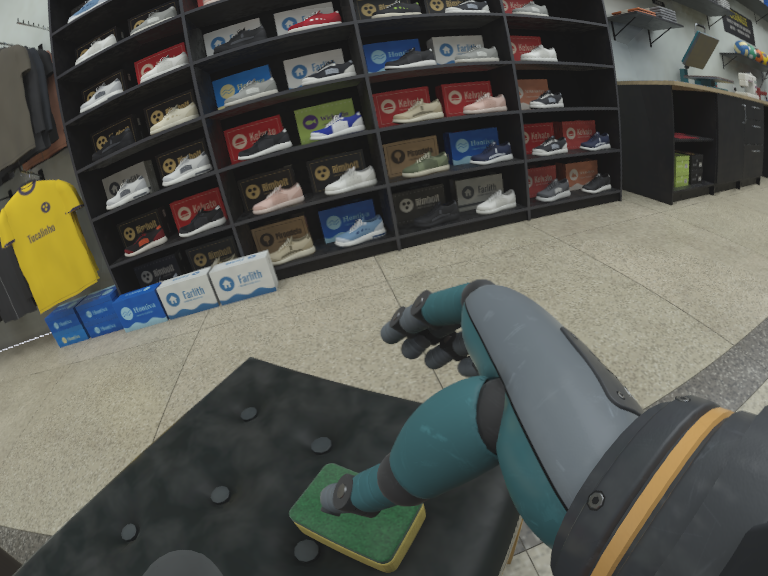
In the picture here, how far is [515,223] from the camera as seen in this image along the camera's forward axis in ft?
6.916

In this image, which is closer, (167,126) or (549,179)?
(167,126)

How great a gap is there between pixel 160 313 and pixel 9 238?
1087mm

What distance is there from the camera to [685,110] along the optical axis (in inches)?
79.77

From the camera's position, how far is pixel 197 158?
164.0 cm

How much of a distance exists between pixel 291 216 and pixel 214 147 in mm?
629

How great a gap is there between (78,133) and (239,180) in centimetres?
110.7

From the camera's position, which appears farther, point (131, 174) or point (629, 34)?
point (629, 34)

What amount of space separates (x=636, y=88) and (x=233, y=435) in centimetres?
302.5

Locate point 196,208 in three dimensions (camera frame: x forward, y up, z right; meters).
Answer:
(1.866, 0.463, -1.091)

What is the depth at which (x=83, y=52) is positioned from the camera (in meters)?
1.279

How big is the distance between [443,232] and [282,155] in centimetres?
105.7

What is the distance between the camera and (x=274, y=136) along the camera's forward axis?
168.3 centimetres

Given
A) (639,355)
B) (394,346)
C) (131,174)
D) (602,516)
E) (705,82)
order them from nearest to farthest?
(602,516), (639,355), (394,346), (131,174), (705,82)

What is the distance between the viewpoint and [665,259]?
135.7 centimetres

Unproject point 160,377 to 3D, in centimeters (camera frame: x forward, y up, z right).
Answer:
(128.2, -37.7, -94.1)

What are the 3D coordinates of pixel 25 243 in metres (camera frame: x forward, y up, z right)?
(1.300, 0.252, -2.026)

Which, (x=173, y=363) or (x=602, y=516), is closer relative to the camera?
(x=602, y=516)

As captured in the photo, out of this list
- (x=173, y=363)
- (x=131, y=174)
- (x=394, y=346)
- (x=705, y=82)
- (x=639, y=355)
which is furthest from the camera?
(x=705, y=82)

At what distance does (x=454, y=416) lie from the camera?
9.3 centimetres

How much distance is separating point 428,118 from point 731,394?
182.0 centimetres

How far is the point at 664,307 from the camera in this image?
41.81 inches

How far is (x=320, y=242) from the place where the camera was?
84.91 inches
